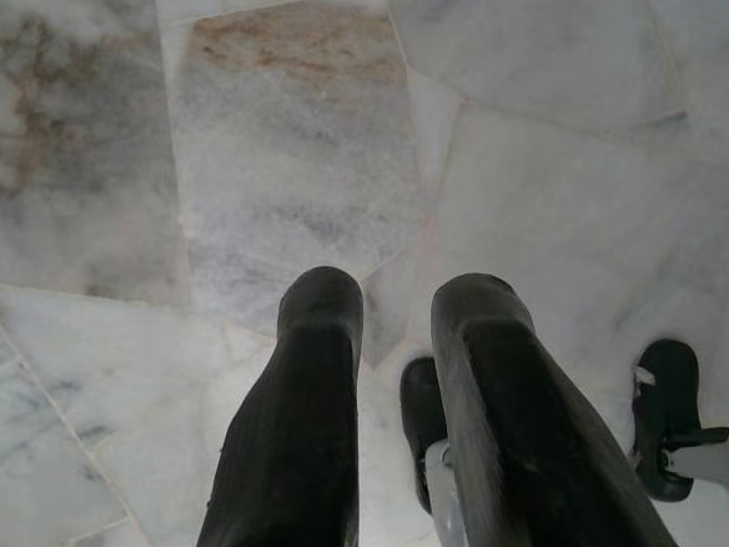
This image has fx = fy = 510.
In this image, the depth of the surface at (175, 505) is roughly 644 mm.
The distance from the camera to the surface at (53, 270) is 648 mm.
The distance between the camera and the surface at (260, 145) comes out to 638 mm.
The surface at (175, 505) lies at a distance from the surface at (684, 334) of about 671 mm.
